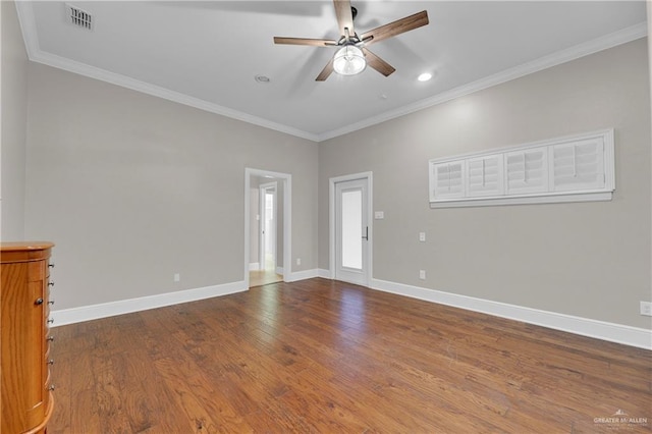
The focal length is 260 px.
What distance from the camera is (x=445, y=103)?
12.9 ft

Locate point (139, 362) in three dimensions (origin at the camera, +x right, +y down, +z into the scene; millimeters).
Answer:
(-1641, 1275, 2301)

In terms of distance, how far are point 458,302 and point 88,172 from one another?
17.0ft

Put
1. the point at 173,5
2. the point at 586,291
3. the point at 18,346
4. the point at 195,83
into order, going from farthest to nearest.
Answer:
the point at 195,83, the point at 586,291, the point at 173,5, the point at 18,346

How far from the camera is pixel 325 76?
287 centimetres

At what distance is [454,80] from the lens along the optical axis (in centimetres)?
357

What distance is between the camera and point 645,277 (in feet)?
8.28

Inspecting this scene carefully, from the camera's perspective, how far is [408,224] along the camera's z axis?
4355mm

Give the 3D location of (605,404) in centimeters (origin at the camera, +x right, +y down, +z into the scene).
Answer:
(189, 127, 177)

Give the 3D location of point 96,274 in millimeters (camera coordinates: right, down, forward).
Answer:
(-2866, 718, 3270)

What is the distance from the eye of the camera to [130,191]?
3.54 metres

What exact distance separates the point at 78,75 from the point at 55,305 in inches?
109

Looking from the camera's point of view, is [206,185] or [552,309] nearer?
[552,309]

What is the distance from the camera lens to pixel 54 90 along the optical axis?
10.0 feet

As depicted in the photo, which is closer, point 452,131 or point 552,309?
point 552,309

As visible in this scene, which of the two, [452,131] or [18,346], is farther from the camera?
[452,131]

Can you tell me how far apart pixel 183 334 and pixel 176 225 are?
1713 millimetres

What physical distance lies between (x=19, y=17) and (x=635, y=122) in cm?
598

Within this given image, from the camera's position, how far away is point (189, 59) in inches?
122

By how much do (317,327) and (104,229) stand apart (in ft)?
9.73

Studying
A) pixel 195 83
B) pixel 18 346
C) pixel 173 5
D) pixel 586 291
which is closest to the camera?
pixel 18 346

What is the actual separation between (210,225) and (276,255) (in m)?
2.31

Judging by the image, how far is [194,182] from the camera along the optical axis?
4102 millimetres
